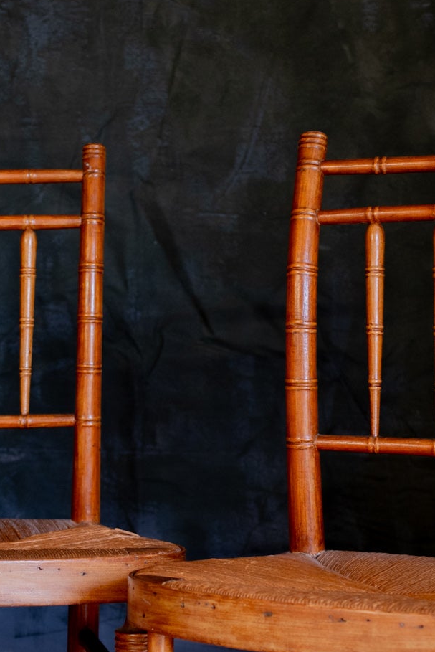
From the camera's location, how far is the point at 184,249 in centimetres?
236

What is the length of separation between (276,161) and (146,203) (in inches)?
10.0

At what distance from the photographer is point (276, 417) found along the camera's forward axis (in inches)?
92.0

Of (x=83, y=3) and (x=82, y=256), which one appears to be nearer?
(x=82, y=256)

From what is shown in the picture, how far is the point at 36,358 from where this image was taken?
2383 mm

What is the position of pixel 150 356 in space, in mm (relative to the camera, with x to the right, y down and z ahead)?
(-126, 57, 2365)

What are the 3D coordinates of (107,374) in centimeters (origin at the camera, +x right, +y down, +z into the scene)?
(-21, 9, 238)

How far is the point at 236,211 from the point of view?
2.36 m

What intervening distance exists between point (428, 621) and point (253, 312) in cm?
127

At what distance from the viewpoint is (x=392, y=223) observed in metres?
2.18

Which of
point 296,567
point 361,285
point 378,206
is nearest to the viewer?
point 296,567

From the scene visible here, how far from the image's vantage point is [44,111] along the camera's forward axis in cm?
241

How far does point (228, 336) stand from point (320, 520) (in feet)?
2.61

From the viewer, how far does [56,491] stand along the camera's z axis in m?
2.37

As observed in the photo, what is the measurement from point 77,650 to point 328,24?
4.07ft

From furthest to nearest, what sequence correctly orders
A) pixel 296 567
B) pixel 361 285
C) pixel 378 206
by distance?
pixel 361 285
pixel 378 206
pixel 296 567

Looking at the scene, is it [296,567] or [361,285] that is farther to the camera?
[361,285]

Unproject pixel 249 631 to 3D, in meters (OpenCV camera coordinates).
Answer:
(0.03, 0.30, 1.20)

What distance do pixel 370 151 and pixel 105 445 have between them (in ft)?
2.40

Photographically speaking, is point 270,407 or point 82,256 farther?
point 270,407

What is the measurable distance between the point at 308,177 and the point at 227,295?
0.72m

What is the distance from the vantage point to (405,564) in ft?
4.78

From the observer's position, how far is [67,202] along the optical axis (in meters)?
2.41
